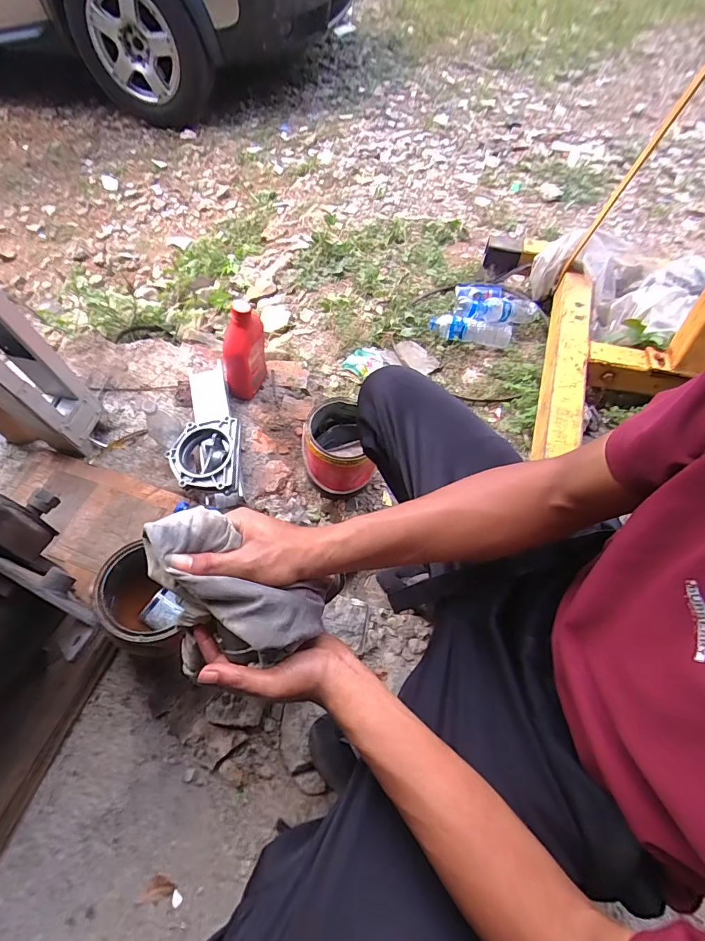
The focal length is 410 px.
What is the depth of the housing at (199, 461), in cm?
87.1
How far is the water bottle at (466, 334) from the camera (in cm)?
114.2
